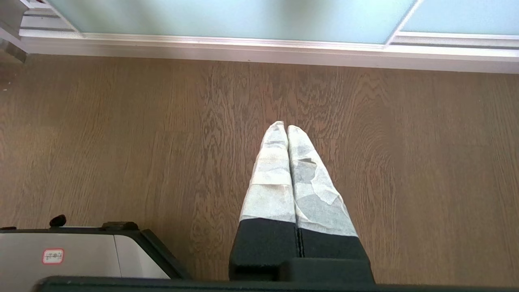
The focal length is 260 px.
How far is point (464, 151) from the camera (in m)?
0.715
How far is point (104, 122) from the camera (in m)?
0.728
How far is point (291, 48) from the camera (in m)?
0.711
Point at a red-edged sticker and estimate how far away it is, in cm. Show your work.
Location: (53, 256)
Edges: (42, 256), (63, 256)
Size in the image = 63 − 42 = 21 px
True size ≈ 3.3 cm
Depth = focal length × true size ÷ size in the image = 260 × 3.3 ÷ 21 = 40.9 cm
